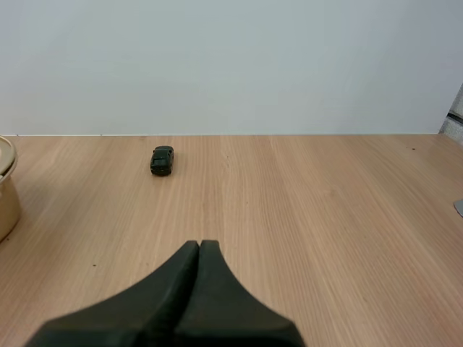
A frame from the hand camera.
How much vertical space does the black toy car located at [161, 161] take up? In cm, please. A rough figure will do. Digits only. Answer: 2
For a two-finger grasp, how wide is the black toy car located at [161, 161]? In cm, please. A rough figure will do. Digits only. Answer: 3
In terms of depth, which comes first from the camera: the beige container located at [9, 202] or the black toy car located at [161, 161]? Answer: beige container
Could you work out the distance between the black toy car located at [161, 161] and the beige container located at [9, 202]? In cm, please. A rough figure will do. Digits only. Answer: 17
